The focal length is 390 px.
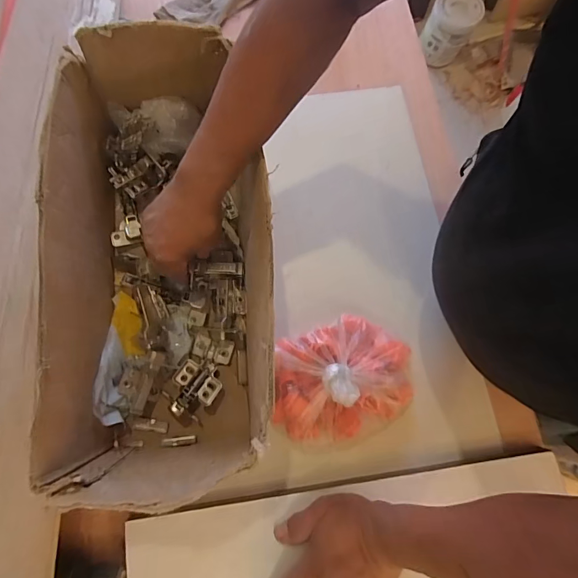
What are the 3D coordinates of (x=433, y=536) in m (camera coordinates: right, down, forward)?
(0.119, 0.204, 0.356)

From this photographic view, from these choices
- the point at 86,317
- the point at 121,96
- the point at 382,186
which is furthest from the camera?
the point at 382,186

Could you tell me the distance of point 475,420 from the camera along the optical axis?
0.529 metres

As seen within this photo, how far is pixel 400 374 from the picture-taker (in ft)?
1.609

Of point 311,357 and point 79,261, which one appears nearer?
point 79,261

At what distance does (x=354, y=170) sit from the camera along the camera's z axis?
1.941 feet

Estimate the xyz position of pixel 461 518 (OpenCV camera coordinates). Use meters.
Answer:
(0.136, 0.180, 0.340)

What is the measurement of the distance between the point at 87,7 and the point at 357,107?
1.499 ft

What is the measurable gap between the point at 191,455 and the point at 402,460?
26.0 centimetres

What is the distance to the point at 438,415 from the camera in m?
0.529

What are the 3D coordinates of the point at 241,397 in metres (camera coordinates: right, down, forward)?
(-0.060, 0.134, 0.502)

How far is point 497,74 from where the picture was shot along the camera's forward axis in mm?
1520

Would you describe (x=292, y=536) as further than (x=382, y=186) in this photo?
No

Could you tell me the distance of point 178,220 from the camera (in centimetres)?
39.4

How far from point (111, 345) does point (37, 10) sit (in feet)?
1.712

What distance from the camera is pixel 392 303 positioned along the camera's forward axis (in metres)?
0.562

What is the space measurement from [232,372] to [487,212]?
343 mm

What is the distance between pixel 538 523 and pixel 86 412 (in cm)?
39.1

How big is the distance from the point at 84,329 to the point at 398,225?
433 millimetres

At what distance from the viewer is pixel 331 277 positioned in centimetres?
56.2

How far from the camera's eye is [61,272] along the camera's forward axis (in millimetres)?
382

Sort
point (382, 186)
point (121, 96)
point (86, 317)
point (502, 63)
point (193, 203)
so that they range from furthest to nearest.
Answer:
point (502, 63) → point (382, 186) → point (121, 96) → point (86, 317) → point (193, 203)

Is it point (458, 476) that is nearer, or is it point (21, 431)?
point (21, 431)
